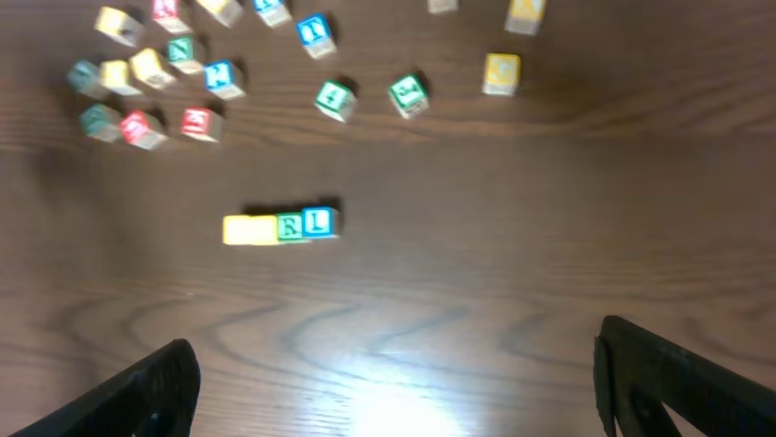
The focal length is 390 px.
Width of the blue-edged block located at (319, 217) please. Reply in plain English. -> A gripper closing on the blue-edged block located at (319, 217) needs an opening of about 3.5 cm.
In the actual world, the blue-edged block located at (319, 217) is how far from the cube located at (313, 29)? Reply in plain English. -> The distance of the blue-edged block located at (319, 217) from the cube located at (313, 29) is about 20.8 cm.
